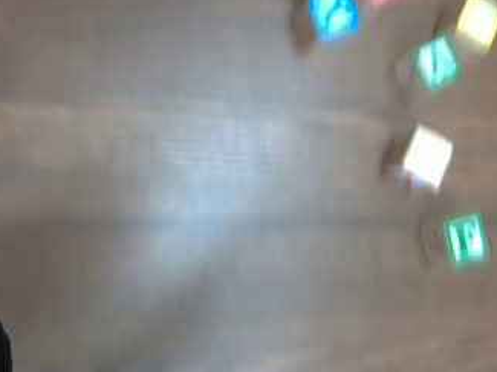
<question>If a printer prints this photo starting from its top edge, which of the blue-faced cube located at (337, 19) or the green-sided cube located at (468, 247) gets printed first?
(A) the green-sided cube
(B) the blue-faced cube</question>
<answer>(B)</answer>
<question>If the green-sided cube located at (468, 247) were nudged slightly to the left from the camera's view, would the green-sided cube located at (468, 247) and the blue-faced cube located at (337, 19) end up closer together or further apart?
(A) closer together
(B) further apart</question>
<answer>(A)</answer>
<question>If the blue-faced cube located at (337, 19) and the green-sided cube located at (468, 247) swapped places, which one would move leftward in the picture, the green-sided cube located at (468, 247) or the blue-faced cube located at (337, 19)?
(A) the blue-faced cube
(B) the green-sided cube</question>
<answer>(B)</answer>
